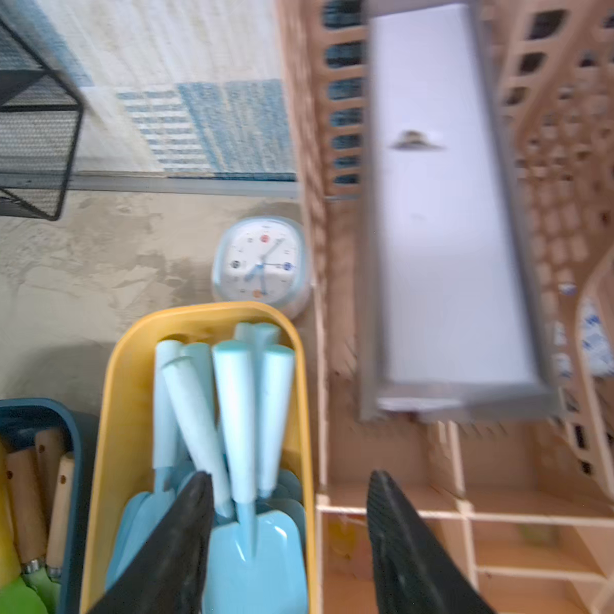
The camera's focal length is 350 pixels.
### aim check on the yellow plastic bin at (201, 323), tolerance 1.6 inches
No.

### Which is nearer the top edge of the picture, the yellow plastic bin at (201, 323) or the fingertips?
The yellow plastic bin at (201, 323).

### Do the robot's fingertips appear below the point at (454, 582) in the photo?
No.

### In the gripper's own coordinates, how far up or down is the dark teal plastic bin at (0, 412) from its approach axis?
5.0 inches down.

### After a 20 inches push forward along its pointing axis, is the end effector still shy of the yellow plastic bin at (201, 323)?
No.

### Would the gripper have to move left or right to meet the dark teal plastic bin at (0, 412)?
Left.

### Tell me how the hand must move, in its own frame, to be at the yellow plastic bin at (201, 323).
3.2 inches left, then 2.6 inches down, then 8.2 inches forward.

